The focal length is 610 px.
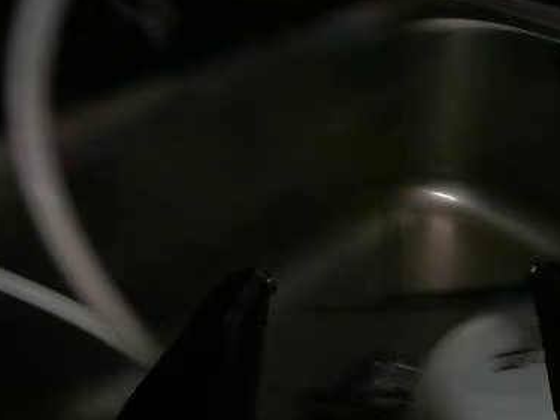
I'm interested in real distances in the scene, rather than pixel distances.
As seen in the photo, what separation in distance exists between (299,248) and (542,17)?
0.882ft

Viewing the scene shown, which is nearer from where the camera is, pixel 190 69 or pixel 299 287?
pixel 190 69

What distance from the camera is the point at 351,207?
0.537 metres

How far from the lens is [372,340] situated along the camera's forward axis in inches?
18.93

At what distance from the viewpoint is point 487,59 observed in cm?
47.9

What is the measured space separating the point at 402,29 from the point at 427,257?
19.8 centimetres

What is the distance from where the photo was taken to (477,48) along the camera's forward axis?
0.478 meters

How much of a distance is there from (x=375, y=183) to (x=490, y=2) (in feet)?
0.590

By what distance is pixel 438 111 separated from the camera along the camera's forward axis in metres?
0.521

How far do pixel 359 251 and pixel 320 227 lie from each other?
44mm

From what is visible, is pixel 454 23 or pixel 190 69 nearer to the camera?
pixel 190 69

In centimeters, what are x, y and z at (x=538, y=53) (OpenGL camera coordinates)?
(19.9, 12.2, -44.9)

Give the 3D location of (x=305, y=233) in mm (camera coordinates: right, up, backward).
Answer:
(21, -20, -515)

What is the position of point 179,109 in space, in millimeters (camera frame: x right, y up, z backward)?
(-61, 62, -383)

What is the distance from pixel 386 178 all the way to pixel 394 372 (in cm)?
17.7

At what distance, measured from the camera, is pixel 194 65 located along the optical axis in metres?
0.394

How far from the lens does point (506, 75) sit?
47.5 cm

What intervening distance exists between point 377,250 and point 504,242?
0.114m

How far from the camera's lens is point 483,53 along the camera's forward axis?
1.568 ft

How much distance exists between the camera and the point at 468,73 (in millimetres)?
492
